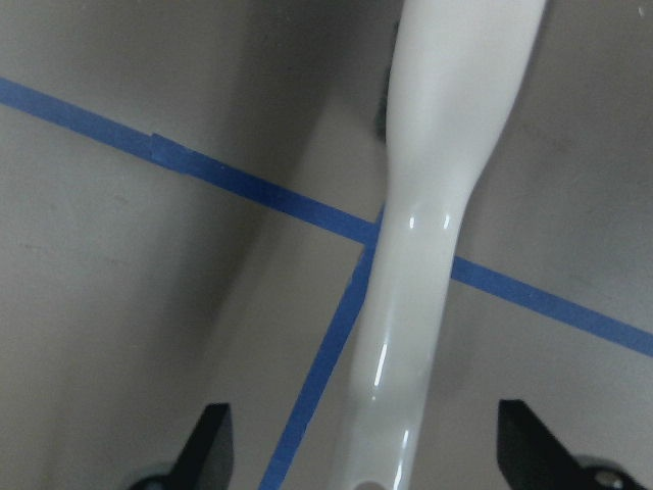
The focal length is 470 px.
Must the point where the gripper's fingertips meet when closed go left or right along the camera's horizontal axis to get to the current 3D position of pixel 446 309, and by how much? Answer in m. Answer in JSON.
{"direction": "right", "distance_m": 0.040}

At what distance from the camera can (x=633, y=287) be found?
0.206 metres

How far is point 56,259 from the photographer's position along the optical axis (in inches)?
7.97

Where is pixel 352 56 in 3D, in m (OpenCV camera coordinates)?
(0.009, -0.072, 0.181)

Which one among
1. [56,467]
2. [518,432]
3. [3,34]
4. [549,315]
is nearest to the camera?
[518,432]

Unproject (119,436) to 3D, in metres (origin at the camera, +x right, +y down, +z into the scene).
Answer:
(-0.099, 0.091, 0.225)

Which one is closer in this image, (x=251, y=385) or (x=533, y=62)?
(x=533, y=62)

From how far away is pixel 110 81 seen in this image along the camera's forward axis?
0.602 ft

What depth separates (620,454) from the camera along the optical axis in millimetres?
229

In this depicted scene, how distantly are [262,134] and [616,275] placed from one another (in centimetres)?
16.2

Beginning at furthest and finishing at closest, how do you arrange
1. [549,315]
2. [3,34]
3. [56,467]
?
[56,467] > [549,315] > [3,34]

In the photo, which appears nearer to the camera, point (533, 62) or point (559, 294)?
point (533, 62)

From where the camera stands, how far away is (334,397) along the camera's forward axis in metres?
0.220

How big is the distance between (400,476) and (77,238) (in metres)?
0.158

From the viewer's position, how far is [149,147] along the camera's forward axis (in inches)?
7.49

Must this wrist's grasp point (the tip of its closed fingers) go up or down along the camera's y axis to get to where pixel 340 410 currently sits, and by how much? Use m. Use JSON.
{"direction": "down", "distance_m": 0.020}

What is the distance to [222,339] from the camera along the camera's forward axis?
0.212m

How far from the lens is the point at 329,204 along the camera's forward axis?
196 millimetres

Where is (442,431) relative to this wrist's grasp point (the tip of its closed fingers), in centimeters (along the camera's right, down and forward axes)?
(4.2, 3.1, 6.5)

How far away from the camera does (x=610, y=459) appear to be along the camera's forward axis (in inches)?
9.03

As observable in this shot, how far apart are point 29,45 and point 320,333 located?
163 mm

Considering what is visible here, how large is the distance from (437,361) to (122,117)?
0.169 meters

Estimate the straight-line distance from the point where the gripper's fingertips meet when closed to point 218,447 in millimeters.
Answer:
52

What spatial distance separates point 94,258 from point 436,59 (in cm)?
15.9

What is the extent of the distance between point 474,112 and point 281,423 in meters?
0.163

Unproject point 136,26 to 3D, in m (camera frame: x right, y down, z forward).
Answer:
(-0.073, -0.083, 0.178)

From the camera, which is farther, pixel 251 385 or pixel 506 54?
pixel 251 385
